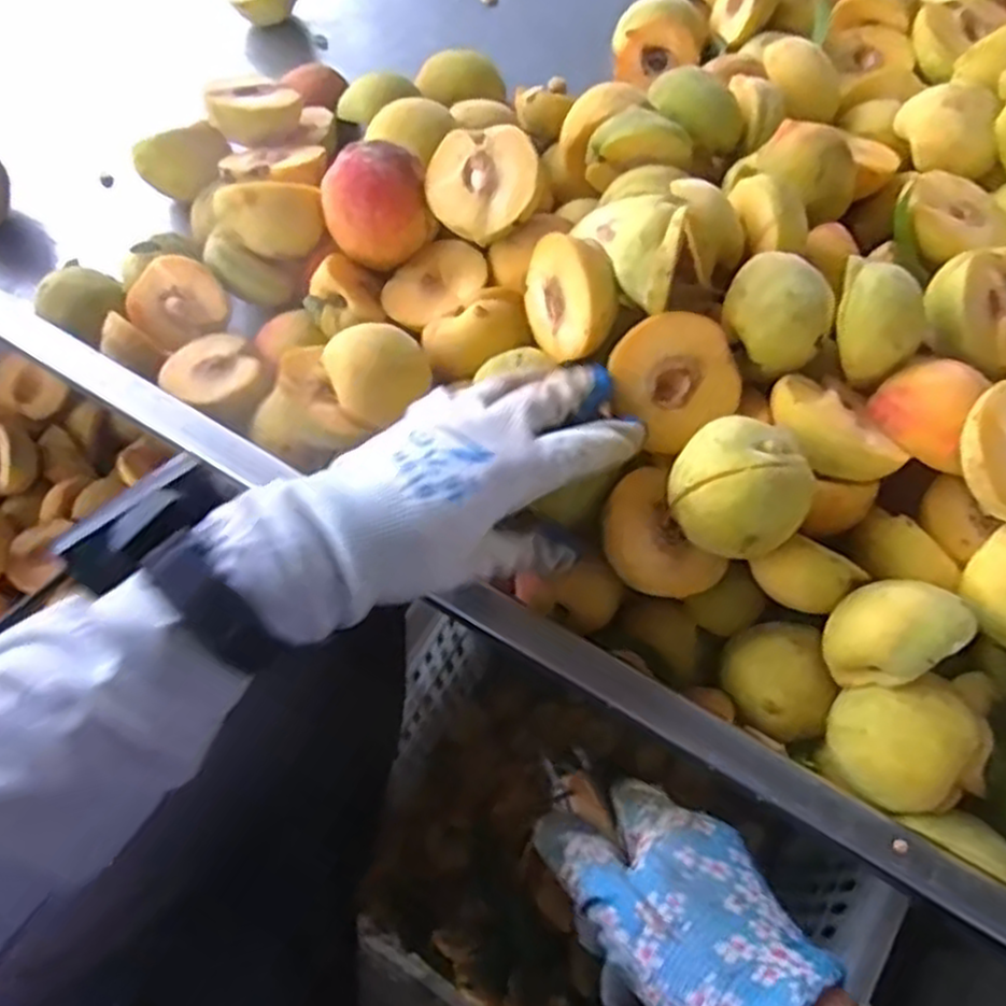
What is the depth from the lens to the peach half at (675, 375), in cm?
41.2
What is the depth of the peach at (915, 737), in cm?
36.0
